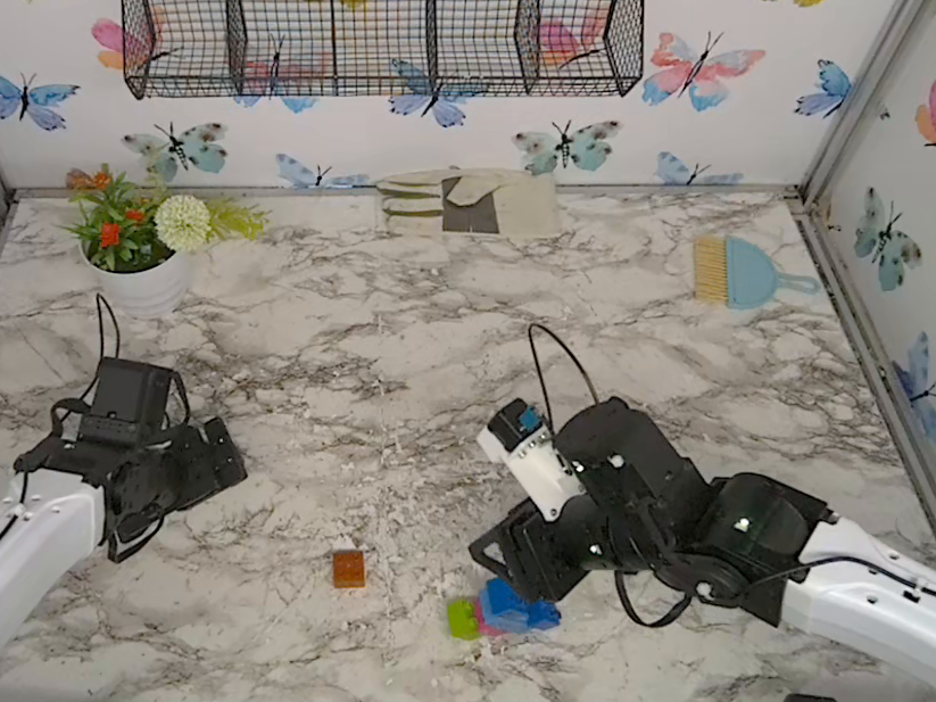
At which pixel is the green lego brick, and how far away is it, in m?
(462, 620), 0.835 m
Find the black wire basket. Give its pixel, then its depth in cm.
(273, 0), 99.2 cm
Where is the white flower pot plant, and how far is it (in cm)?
(135, 239), 98.7 cm
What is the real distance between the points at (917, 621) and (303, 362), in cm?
69.4
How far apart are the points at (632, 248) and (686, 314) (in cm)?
12.2
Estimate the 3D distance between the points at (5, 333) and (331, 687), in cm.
59.3
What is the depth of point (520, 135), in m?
1.211
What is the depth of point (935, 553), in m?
0.910
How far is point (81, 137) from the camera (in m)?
1.194
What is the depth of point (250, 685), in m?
0.822
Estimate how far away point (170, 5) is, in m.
0.999
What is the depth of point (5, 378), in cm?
104.3
